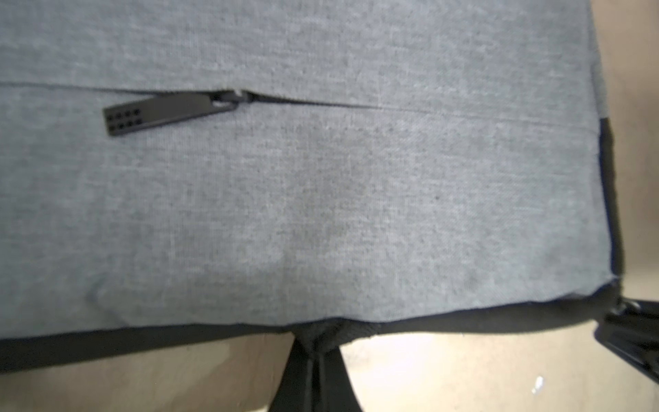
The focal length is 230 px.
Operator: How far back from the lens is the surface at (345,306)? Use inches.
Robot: 3.5 in
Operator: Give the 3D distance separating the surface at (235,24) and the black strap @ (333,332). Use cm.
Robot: 11.1 cm
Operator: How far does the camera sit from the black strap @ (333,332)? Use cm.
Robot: 8.2 cm
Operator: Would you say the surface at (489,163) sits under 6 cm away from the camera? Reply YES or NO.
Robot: NO
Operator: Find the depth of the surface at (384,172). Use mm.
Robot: 91 mm
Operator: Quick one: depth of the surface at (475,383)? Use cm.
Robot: 12.9 cm
